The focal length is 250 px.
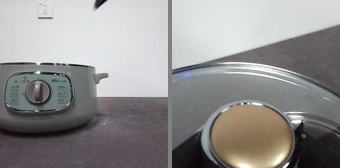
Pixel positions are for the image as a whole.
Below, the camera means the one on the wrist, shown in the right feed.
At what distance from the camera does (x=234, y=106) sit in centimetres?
11.5

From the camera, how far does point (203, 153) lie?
104 millimetres

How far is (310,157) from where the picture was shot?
0.102m

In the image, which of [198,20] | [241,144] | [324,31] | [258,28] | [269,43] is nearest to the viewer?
[241,144]

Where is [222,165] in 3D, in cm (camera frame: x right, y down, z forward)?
(-1.3, 3.1, 9.4)

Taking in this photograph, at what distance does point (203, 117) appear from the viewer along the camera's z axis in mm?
182

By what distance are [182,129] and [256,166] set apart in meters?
0.095

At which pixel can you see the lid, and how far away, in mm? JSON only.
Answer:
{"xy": [179, 112], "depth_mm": 182}

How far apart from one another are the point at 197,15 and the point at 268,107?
0.659 m

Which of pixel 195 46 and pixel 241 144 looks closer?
pixel 241 144

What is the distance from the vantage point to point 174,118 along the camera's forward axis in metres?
0.178

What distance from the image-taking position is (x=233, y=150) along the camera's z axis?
0.323 ft

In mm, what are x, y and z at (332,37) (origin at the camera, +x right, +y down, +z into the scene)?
(288, -173, 962)

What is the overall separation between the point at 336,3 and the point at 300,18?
147 mm

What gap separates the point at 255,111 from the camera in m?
0.113

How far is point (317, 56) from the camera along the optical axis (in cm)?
86.2

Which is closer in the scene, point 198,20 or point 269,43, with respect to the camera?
point 198,20

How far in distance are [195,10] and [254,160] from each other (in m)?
0.675
